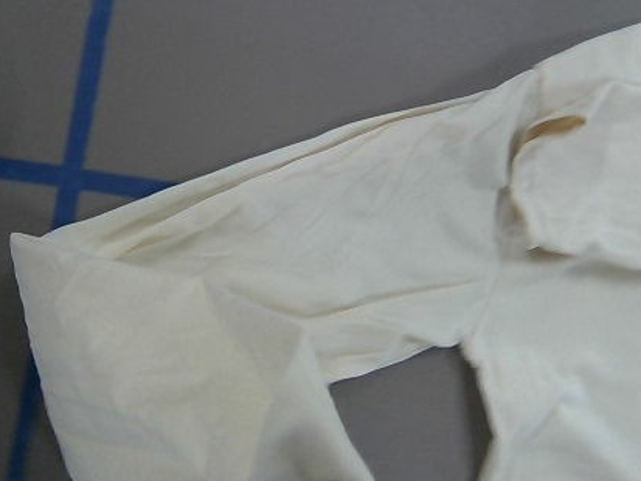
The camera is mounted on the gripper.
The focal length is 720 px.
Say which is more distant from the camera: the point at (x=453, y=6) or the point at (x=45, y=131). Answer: the point at (x=453, y=6)
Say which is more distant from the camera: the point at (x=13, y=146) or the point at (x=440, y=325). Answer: the point at (x=440, y=325)
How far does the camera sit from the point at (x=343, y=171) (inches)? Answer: ~14.5 inches
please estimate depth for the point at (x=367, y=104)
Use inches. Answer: ~14.9 inches
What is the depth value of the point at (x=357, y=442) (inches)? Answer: ~14.7 inches
